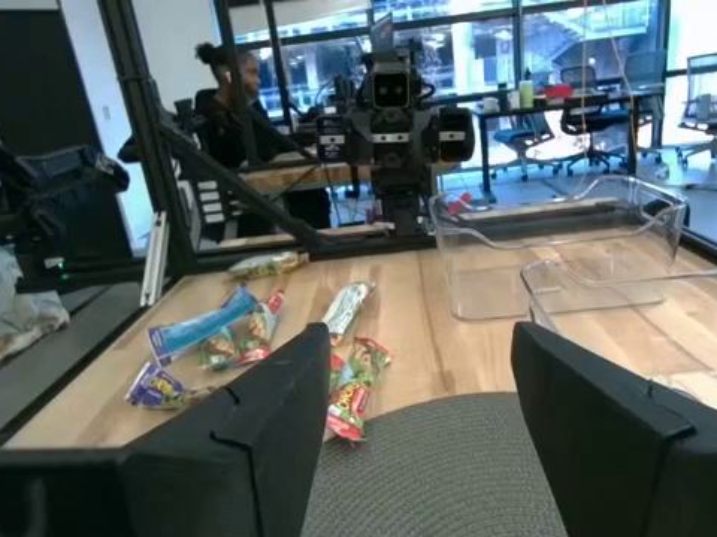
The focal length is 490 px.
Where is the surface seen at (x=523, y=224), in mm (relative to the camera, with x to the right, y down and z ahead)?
(268, -72, 776)

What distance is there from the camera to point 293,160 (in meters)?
1.79

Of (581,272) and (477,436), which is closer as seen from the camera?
(477,436)

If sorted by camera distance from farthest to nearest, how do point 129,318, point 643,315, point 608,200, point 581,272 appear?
point 608,200
point 129,318
point 581,272
point 643,315

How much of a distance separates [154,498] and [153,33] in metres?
4.01

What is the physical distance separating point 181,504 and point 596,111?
449.4 cm

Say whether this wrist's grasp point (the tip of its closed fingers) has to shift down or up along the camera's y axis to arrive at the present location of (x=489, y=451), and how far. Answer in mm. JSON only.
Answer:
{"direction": "down", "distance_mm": 108}

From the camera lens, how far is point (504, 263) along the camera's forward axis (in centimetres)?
65.4

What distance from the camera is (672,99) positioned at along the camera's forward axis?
3792 mm

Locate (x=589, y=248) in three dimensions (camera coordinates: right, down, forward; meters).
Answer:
(0.323, -0.028, 0.662)

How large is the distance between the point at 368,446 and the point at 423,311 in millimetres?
227

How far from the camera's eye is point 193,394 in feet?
1.40

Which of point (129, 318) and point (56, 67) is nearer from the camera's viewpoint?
point (129, 318)

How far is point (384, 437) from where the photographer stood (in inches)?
14.26

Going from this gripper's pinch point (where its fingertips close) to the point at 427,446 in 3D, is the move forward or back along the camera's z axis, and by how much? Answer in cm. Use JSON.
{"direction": "forward", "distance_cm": 23.8}

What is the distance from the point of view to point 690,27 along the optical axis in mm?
3617

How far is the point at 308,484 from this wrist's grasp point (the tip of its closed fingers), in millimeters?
39

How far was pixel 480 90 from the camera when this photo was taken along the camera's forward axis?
3.87 meters

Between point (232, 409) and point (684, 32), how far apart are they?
15.725 feet

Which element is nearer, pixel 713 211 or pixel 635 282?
pixel 635 282

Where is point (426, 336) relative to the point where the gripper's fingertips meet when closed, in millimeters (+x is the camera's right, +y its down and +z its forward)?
(54, 52, 390)

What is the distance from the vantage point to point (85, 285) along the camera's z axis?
32.49 inches

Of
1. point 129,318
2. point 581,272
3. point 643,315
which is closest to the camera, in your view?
point 643,315

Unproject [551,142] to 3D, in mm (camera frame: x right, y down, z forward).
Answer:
(1623, -1058, 3982)

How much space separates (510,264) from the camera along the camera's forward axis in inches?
25.40

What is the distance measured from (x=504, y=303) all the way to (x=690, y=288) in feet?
0.67

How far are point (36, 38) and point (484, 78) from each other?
3045 mm
